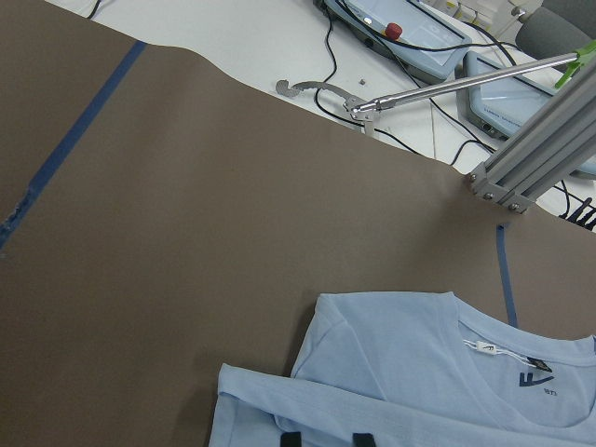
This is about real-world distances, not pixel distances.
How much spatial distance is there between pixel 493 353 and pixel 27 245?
13.94 inches

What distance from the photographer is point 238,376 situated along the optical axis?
26.4 centimetres

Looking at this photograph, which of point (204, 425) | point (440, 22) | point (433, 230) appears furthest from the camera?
point (440, 22)

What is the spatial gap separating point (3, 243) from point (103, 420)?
125 millimetres

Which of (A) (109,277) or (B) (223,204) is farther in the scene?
(B) (223,204)

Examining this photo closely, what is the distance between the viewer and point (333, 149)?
427 mm

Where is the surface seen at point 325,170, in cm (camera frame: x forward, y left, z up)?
(40.6, -2.5, 5.2)

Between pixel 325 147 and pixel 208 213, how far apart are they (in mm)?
149

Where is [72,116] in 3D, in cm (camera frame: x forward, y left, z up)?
(33.5, 17.5, 8.5)

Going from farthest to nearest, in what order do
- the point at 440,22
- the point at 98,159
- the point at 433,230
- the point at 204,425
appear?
1. the point at 440,22
2. the point at 433,230
3. the point at 98,159
4. the point at 204,425

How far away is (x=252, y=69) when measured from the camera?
24.79 inches

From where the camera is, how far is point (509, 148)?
0.427 m

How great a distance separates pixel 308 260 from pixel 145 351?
0.138 metres

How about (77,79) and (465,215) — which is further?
(465,215)

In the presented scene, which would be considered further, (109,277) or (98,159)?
(98,159)

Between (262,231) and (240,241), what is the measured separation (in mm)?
21

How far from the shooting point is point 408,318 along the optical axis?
34.6 cm

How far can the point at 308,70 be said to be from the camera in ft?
2.227

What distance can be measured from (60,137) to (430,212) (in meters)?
0.329

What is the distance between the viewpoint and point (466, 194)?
1.517ft

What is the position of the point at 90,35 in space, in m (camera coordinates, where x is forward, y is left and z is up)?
(0.391, 0.188, 0.172)

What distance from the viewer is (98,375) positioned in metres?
0.244

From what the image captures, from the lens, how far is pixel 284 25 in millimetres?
725
